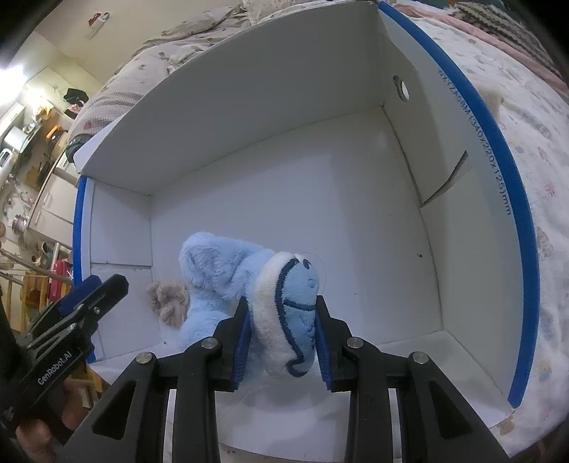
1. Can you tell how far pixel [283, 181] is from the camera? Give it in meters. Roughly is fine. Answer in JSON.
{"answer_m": 0.20}
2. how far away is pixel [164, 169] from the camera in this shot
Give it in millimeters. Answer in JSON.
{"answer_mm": 227}
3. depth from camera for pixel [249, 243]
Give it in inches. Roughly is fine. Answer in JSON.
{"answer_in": 5}
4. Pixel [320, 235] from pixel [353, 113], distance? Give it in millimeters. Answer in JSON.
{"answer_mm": 127}
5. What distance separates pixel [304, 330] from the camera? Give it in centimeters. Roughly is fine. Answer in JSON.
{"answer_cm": 10}
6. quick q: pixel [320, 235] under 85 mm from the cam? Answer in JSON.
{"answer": false}
